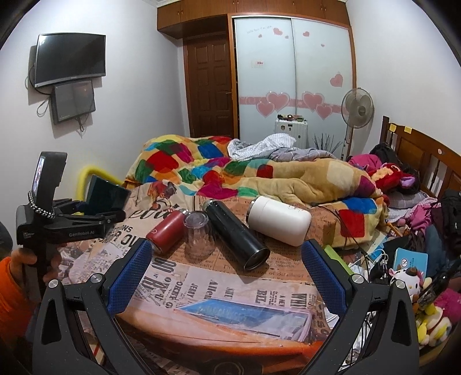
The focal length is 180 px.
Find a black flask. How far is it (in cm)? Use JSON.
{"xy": [236, 233], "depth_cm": 35.1}
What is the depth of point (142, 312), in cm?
25.7
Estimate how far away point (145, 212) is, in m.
0.53
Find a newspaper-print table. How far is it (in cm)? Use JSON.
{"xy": [230, 311], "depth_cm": 26.5}
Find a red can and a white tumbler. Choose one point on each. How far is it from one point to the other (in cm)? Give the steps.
Red can: at (166, 230), depth: about 37.8 cm
White tumbler: at (277, 220), depth: about 35.9 cm
Gap across the image: about 24.3 cm
Depth gap = 37.8 - 35.9 = 1.9 cm
Straight-line distance = sqrt(gap across the image^2 + depth gap^2) = sqrt(24.3^2 + 1.9^2) = 24.4 cm
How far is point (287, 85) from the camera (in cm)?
175.7
